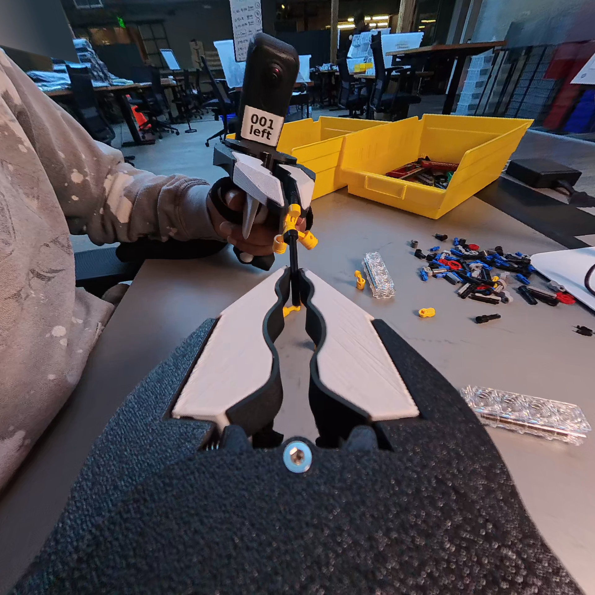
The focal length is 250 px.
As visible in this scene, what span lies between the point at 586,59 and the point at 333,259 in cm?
535.9

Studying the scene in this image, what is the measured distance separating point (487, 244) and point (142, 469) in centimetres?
43.4

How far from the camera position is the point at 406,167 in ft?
1.836

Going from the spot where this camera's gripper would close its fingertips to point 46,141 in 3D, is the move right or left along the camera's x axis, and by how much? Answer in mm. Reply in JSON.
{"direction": "left", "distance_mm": 272}

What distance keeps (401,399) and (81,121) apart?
401.5cm

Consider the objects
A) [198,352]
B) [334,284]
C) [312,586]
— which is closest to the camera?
[312,586]

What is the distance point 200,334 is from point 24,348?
0.636 feet

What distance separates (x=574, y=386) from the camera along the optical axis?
19.4 centimetres

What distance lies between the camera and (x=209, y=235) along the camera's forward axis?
1.075 feet

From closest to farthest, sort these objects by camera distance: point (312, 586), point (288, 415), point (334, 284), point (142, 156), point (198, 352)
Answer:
point (312, 586) → point (198, 352) → point (288, 415) → point (334, 284) → point (142, 156)

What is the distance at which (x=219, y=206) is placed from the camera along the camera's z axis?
0.876ft

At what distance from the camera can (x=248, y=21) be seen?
169.8 cm

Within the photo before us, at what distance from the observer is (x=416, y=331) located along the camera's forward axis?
0.243m

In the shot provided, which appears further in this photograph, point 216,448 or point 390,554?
point 216,448

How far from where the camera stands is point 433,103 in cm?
434.6

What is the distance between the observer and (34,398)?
18.0 cm

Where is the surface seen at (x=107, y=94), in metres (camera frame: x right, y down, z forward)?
(-2.892, -3.085, 3.803)

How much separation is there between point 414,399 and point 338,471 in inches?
1.20

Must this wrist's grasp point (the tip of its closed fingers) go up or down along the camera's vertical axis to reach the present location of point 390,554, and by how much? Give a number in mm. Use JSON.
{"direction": "down", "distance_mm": 56}

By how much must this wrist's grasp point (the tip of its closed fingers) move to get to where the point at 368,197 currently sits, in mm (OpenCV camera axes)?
(134, -176, 322)

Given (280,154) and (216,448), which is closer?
(216,448)

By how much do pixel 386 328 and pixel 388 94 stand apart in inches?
150.11

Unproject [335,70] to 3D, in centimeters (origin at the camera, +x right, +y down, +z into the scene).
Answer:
(76.1, -451.2, 496.2)

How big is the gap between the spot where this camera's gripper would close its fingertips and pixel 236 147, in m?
0.155

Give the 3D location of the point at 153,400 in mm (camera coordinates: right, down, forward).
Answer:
(-39, 28, 67)

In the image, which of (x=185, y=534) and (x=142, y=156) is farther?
(x=142, y=156)

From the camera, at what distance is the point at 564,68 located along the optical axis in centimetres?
334.4
